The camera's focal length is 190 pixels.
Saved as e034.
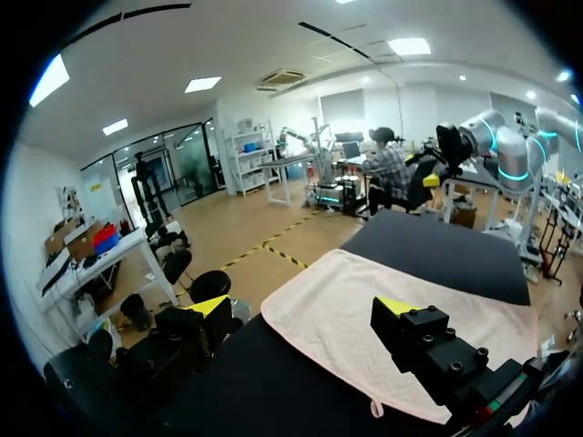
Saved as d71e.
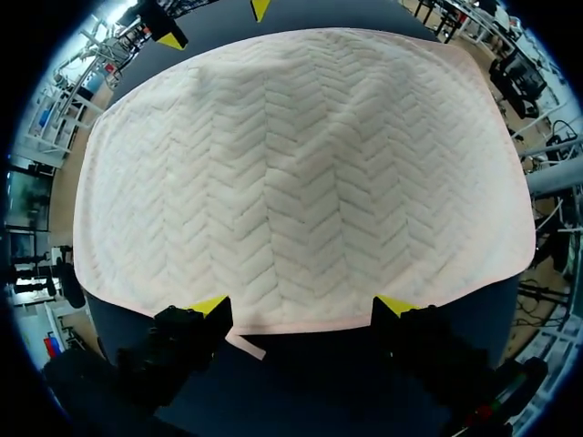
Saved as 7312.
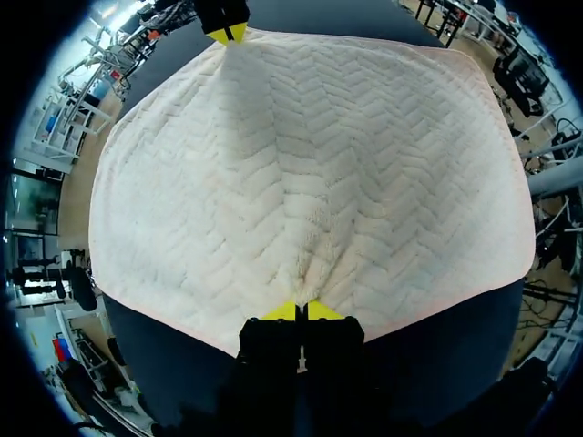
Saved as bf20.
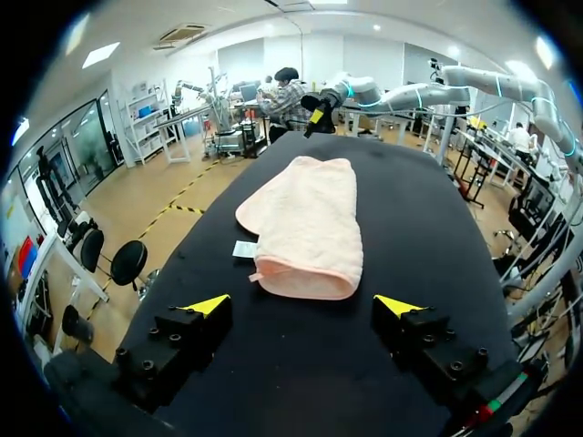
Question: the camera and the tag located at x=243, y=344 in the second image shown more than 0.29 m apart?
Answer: Nope

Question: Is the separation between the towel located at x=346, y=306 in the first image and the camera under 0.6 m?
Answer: Yep

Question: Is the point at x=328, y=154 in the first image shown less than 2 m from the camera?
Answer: Nope

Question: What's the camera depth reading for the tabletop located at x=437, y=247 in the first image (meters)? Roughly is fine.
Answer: Around 0.5 m

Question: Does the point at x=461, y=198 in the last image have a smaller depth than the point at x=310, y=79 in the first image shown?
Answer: Yep

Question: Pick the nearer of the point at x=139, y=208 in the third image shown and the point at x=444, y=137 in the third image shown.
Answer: The point at x=444, y=137 in the third image shown

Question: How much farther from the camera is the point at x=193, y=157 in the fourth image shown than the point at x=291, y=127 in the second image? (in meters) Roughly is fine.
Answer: 2.4 m

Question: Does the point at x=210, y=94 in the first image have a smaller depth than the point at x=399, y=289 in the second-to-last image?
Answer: Nope

